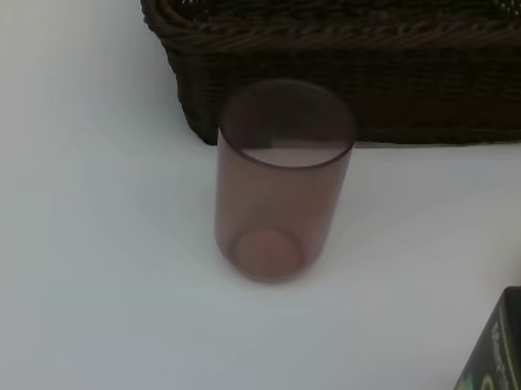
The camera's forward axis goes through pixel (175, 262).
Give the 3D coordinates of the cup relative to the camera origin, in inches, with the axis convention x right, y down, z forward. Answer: (2.0, -1.5, 15.7)
